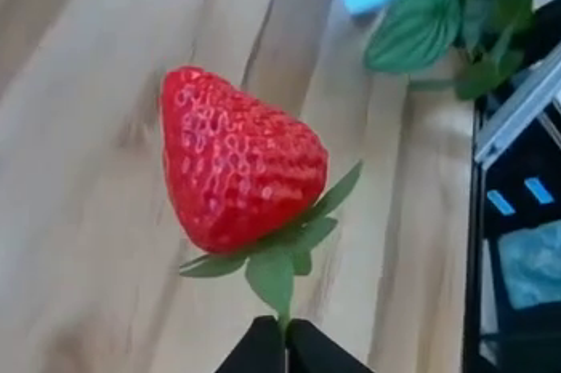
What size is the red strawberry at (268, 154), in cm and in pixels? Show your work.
Physical span ≈ 3.2 cm
Edges: (166, 162), (326, 151)
Span in the image = √((326 − 166)² + (162 − 151)²) = 160 px
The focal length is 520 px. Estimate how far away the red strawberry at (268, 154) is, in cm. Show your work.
Distance = focal length × physical span / span in the image = 520 × 3.2 / 160 = 10.4 cm
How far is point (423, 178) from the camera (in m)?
0.39
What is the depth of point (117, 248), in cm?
20.9
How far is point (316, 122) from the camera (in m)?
0.32
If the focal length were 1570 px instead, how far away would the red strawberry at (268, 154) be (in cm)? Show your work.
Distance = focal length × physical span / span in the image = 1570 × 3.2 / 160 = 31.4 cm
